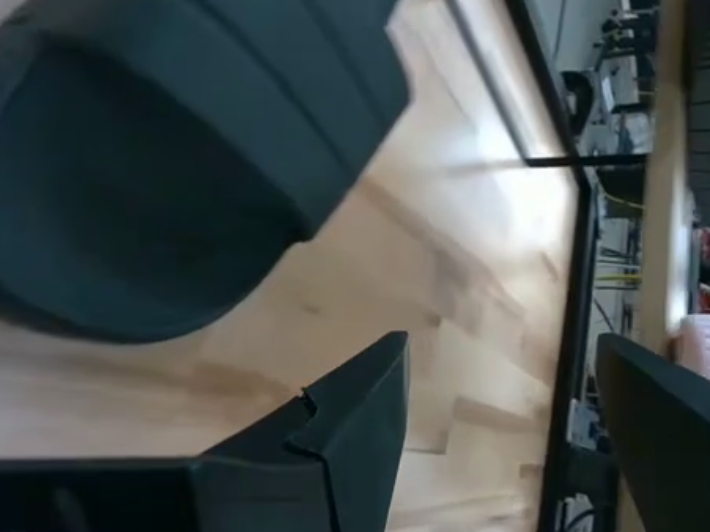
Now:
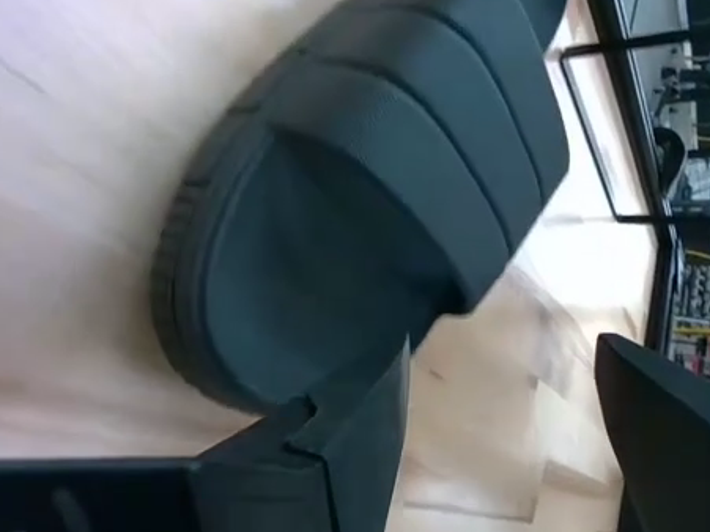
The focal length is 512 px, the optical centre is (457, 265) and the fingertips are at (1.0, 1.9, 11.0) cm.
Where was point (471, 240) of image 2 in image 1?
[302, 168]
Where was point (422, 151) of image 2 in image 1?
[222, 69]
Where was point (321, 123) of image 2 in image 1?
[99, 33]
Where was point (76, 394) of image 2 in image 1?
out of view
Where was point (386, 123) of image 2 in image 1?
[175, 36]
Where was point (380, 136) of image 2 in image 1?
[169, 49]
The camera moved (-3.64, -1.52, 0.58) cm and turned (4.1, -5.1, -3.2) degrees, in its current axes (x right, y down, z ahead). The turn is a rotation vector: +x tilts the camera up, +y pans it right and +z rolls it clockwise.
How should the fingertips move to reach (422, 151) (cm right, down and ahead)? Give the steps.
In image 1: (222, 69)
Lens distortion: small
With the camera's turn undone = (222, 69) rotated by (-4.1, 5.1, 3.2) degrees = (290, 105)
Disparity in x = 290 - 422 = -132 px
Pixels from centre = 290 - 457 = -167 px
Depth = (focal length × move right - pixels from centre × move ahead) / disparity = (512 × (-3.64) - (-167) × 0.58) / (-132) = (-1863.68 - (-96.86)) / (-132) = -1766.82 / (-132) = 13.4 cm
Right of the camera = (x - centre x) × depth / focal length = (422 - 457) × 13.4 / 512 = -0.9 cm
Down from the camera = (y - centre y) × depth / focal length = (151 - 265) × 13.4 / 512 = -3.0 cm
Offset = (right, down, depth) - fingertips = (-0.9, -3.0, 13.4) - (1.0, 1.9, 11.0) = (-1.9, -4.9, 2.4) cm
Between the fingers? no
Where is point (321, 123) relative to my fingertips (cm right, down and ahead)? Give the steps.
In image 1: (99, 33)
Lens distortion: small
With the camera's turn undone = (99, 33) rotated by (-4.1, 5.1, 3.2) degrees = (183, 70)
Disparity in x = 183 - 321 = -138 px
Pixels from centre = 183 - 457 = -274 px
Depth = (focal length × move right - pixels from centre × move ahead) / disparity = (512 × (-3.64) - (-274) × 0.58) / (-138) = (-1863.68 - (-158.92)) / (-138) = -1704.76 / (-138) = 12.4 cm
Right of the camera = (x - centre x) × depth / focal length = (321 - 457) × 12.4 / 512 = -3.3 cm
Down from the camera = (y - centre y) × depth / focal length = (123 - 265) × 12.4 / 512 = -3.4 cm
Offset = (right, down, depth) - fingertips = (-3.3, -3.4, 12.4) - (1.0, 1.9, 11.0) = (-4.3, -5.3, 1.4) cm
Between the fingers? no
